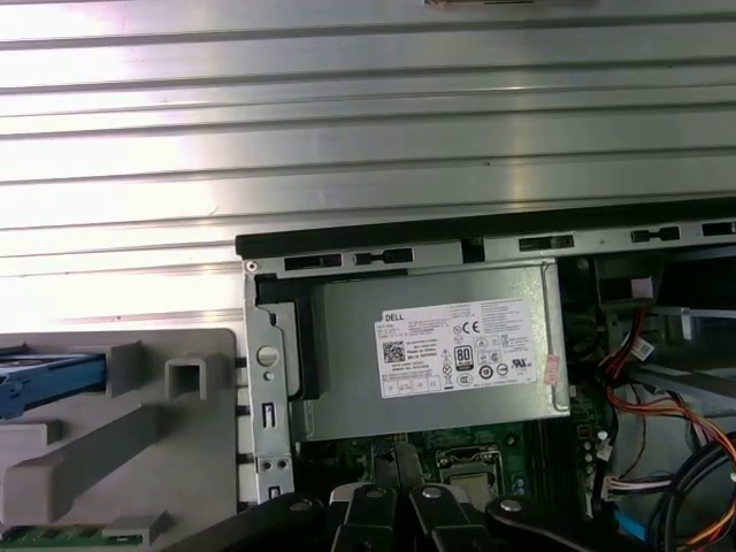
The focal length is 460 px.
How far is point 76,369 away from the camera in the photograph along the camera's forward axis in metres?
0.30

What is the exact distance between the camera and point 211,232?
15.00 inches

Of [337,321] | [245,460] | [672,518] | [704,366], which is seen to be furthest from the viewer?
[245,460]

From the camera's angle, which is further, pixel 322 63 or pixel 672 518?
pixel 322 63

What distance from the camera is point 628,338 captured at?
0.32m

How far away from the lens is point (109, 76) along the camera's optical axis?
0.38 m

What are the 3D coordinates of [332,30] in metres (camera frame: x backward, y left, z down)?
(-0.388, 0.031, -0.216)

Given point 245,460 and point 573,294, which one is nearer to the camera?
point 573,294

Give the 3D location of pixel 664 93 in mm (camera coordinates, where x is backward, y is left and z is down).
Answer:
(-394, -259, -165)

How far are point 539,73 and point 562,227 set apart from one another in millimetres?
240

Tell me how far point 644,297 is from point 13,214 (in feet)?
1.54

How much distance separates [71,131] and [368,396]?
0.35m

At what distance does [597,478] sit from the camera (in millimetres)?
338

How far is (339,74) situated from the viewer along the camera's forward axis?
387 mm

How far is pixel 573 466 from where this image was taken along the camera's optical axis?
0.36m

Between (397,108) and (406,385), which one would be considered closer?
(406,385)

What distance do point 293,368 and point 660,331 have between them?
32.2cm

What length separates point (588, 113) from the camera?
0.39 m

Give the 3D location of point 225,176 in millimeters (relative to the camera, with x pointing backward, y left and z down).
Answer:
(-383, 120, -89)

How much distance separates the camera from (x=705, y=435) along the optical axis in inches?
13.23

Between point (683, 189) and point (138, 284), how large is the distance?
47.3 cm

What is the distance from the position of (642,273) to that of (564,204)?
0.17 metres

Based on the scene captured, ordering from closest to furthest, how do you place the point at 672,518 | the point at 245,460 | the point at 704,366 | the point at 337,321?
the point at 337,321 < the point at 672,518 < the point at 704,366 < the point at 245,460
